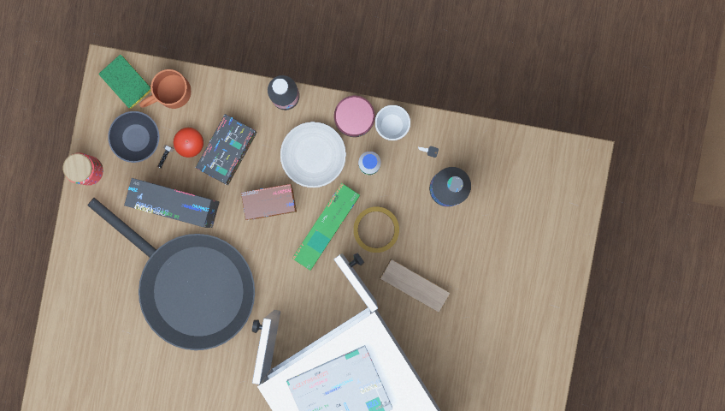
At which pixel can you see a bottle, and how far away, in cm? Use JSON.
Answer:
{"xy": [369, 163], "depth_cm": 344.6}

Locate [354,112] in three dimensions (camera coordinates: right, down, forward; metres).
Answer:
(-0.017, -0.192, 3.548)

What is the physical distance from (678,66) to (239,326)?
1.501 m

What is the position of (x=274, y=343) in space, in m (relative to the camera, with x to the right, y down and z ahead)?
(-0.182, 0.283, 3.521)

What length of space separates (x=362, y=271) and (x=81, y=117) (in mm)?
670

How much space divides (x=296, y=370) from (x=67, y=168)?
648 mm

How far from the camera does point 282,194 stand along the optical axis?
11.473 feet

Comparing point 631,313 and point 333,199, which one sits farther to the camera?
point 631,313

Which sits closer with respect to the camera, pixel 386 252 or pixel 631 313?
pixel 386 252

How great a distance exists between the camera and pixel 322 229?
354.1 centimetres

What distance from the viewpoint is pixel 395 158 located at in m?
3.581

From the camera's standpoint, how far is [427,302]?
351.9 centimetres

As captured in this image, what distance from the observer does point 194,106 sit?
141.08 inches

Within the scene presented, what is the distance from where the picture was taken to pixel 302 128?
355.5cm

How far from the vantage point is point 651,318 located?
439.2cm

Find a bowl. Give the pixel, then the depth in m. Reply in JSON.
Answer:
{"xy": [133, 136], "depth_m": 3.578}

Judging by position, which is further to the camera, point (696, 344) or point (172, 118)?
point (696, 344)

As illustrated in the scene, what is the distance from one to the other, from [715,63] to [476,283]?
46.72 inches

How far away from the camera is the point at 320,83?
173.36 inches
